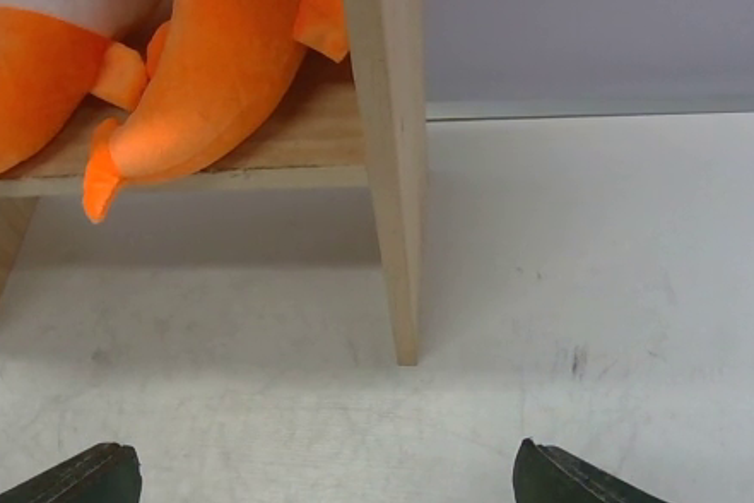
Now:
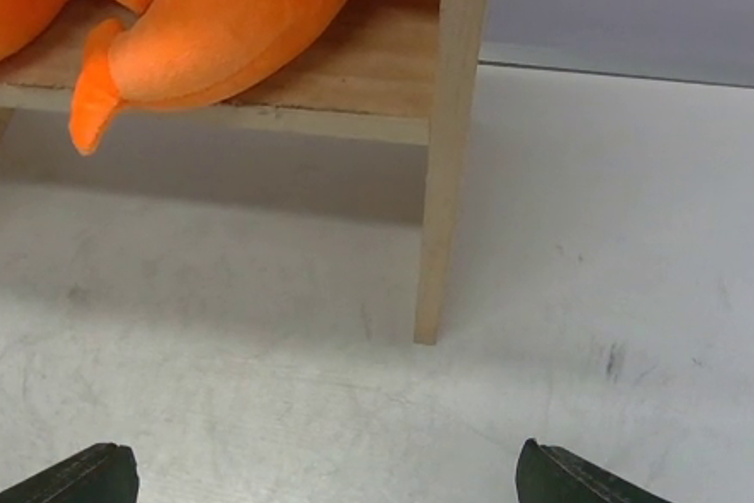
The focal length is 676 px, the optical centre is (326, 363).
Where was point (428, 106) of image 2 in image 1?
[364, 155]
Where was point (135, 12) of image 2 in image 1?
[128, 110]
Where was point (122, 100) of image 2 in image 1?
[122, 177]
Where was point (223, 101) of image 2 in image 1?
[201, 170]
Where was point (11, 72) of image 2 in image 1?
[34, 168]
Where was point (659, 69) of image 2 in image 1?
[594, 107]
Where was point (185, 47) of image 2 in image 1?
[167, 131]
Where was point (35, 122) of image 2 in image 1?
[54, 214]
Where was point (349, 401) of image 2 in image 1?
[345, 422]
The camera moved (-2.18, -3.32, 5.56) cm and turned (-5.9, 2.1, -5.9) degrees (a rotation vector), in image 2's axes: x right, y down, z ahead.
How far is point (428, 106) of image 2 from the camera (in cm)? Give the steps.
Same point in image 1: (364, 155)
Lens distortion: small
Corrected for the turn = (364, 155) rotated by (5.9, -2.1, 5.9) degrees = (366, 81)
Parallax in x = 366 − 428 = -62 px
Pixels from centre = 366 − 326 = 40 px
Depth = (focal length × move right − pixels from centre × move ahead) ÷ parallax = (676 × (-2.18) − 40 × 5.56) ÷ (-62) = (-1473.68 − 222.4) ÷ (-62) = -1696.08 ÷ (-62) = 27.4 cm
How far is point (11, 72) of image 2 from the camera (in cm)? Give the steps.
Same point in image 1: (34, 168)
Lens distortion: small
Corrected for the turn = (34, 168) rotated by (5.9, -2.1, 5.9) degrees = (19, 54)
Parallax in y = 54 − 72 = -18 px
Pixels from centre = 54 − 363 = -309 px
Depth = (focal length × move down − pixels from centre × move ahead) ÷ parallax = (676 × (-3.32) − (-309) × 5.56) ÷ (-18) = (-2244.32 − (-1718.04)) ÷ (-18) = -526.28 ÷ (-18) = 29.2 cm
